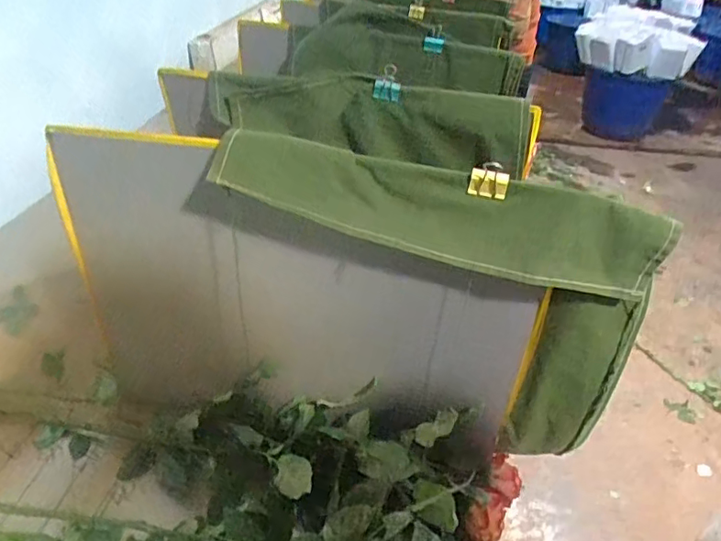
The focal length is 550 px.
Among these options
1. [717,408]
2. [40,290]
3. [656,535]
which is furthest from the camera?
[717,408]

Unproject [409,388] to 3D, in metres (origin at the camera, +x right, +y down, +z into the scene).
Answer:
(0.057, 0.138, 0.642)

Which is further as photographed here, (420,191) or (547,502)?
(547,502)

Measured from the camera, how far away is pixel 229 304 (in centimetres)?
61.9

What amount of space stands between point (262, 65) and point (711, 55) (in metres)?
1.901

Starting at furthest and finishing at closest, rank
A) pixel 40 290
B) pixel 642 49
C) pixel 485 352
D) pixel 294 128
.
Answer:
pixel 642 49 → pixel 40 290 → pixel 294 128 → pixel 485 352

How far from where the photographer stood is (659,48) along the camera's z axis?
6.601ft

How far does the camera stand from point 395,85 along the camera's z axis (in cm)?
65.5

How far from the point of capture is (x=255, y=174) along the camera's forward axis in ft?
1.571

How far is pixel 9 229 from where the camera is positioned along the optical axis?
100.1 centimetres

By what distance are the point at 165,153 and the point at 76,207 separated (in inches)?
5.32

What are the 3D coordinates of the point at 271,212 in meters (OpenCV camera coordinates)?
(-0.079, -0.052, 0.491)

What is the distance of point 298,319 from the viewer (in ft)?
2.024

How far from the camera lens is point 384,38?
85.2cm

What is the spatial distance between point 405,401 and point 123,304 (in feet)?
1.136

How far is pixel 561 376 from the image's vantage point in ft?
1.871

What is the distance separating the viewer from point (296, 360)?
649 millimetres

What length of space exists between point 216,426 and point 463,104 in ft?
1.603

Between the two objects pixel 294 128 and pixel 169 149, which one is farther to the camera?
pixel 294 128

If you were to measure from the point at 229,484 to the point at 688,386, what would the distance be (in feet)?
5.376

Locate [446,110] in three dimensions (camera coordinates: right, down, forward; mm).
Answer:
(104, -194, 666)

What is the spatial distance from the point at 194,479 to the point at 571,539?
1124mm
